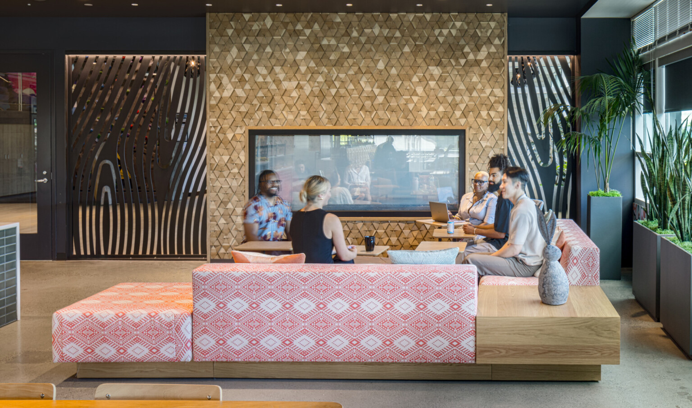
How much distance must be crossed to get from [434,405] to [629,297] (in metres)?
3.32

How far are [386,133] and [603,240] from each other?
9.11ft

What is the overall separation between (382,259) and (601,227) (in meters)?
2.76

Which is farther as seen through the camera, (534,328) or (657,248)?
(657,248)

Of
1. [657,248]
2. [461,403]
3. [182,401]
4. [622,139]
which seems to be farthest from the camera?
[622,139]

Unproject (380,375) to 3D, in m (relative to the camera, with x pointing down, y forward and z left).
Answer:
(1.05, 3.79, -0.21)

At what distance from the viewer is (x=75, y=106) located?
805 centimetres

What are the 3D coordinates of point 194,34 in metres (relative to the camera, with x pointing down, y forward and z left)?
(-2.14, 7.83, 1.91)

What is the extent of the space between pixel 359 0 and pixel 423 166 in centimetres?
214

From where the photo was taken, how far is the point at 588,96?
742 cm

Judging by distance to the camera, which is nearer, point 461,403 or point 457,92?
point 461,403

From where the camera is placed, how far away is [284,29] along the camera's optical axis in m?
7.55

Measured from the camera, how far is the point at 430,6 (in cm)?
719

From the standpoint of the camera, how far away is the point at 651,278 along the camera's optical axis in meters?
5.18

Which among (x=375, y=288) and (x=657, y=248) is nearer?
(x=375, y=288)

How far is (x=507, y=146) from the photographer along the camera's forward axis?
7863 mm

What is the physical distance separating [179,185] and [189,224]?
0.52 meters

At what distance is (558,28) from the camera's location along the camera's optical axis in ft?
25.2

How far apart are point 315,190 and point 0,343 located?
103 inches

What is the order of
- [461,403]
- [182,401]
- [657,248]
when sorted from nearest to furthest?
1. [182,401]
2. [461,403]
3. [657,248]

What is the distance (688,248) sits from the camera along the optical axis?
14.6ft

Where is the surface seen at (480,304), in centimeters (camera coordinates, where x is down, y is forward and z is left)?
(62, 386, -84)

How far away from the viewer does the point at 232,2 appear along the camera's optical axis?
7043 mm
